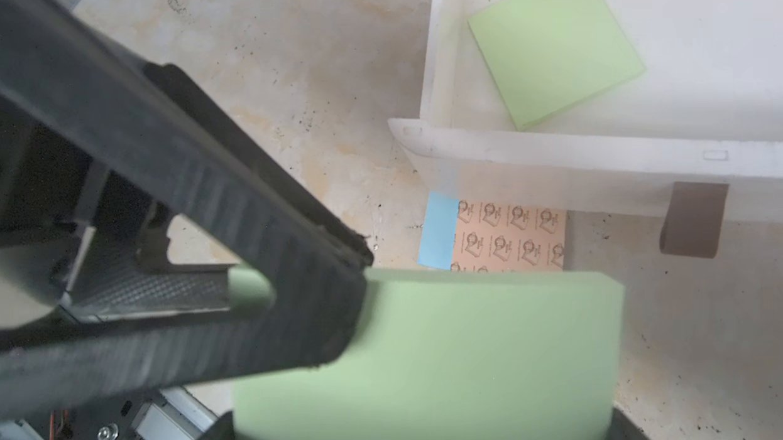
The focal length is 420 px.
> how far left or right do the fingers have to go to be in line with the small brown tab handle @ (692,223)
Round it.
11 centimeters right.
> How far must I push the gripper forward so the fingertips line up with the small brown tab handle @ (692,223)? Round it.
9 centimeters.
